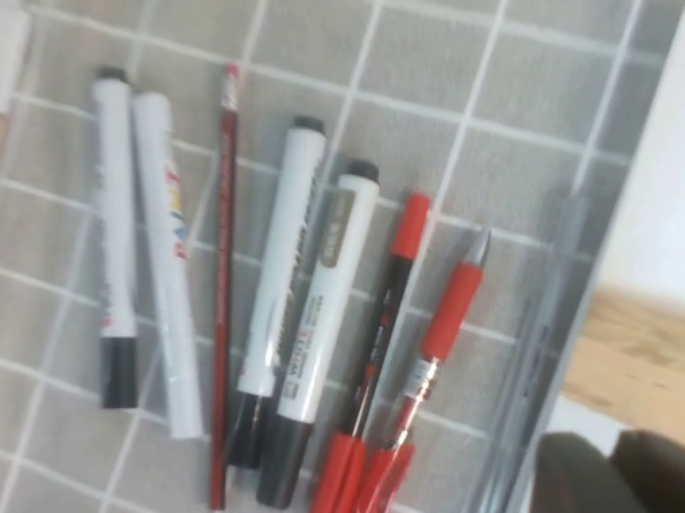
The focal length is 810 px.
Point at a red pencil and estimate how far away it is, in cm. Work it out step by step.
Pixel: (223, 283)
Endpoints: (214, 509), (231, 64)
Span in pixels = √((231 − 214)² + (509 − 64)²) = 445 px
Physical span ≈ 18.7 cm
Depth = focal length × physical span ÷ span in pixels = 810 × 18.7 ÷ 445 = 34.0 cm
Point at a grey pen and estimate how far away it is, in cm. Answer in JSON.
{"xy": [529, 365], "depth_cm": 31.7}
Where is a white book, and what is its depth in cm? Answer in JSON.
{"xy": [670, 175], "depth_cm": 29.2}
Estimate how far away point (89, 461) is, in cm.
35.6
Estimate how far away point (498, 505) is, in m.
0.314
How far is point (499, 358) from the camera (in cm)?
32.1
